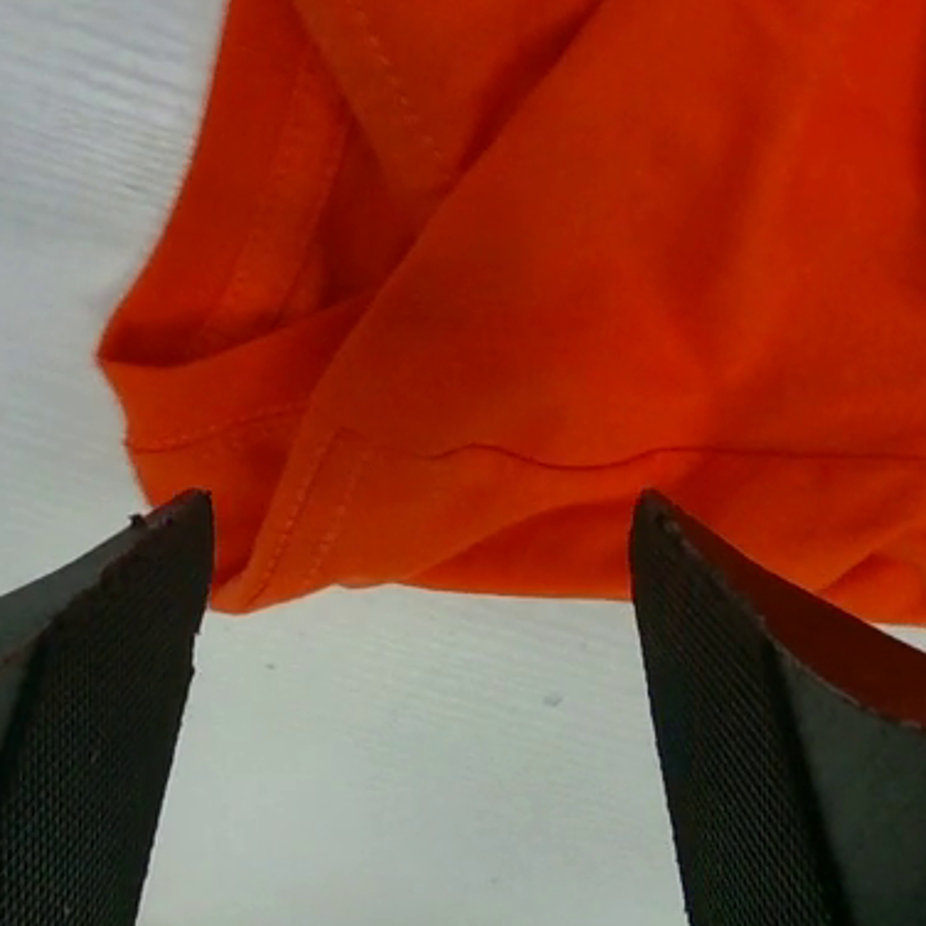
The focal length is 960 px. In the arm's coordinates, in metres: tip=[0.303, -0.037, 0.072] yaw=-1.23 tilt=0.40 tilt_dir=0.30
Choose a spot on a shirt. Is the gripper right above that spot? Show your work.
Shirt: at (695, 240)
Where the gripper would land: (415, 443)
Error right in the picture ~ 0.052 m
Error up in the picture ~ 0.036 m
Picture right, in the arm's axes = (cos(yaw), sin(yaw)) = (cos(-1.23), sin(-1.23)) = (0.334, -0.942)
Picture up, in the arm's axes = (-sin(yaw), cos(yaw)) = (0.942, 0.334)
Move = error right * picture right + error up * picture up = 0.052 * (0.334, -0.942) + 0.036 * (0.942, 0.334) = (0.051, -0.037) m
New position = tip + move = (0.303, -0.037) + (0.051, -0.037) = (0.354, -0.074) m
Distance to move = sqrt(0.051**2 + (-0.037)**2) = 0.063 m
Lined up (within 0.02 m)? 0.063 >= 0.02, so no
